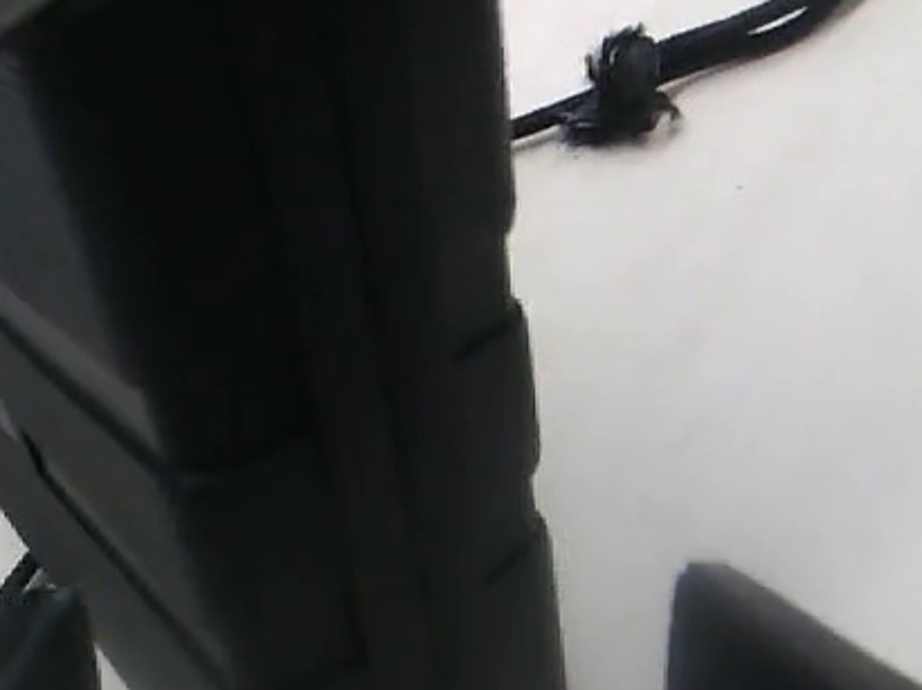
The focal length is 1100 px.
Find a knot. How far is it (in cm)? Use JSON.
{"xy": [628, 102], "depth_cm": 32.7}
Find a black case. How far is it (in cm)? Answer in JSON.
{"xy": [174, 207], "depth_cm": 11.1}
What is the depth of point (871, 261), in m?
0.27
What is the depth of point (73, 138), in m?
0.11
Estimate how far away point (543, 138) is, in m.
0.35
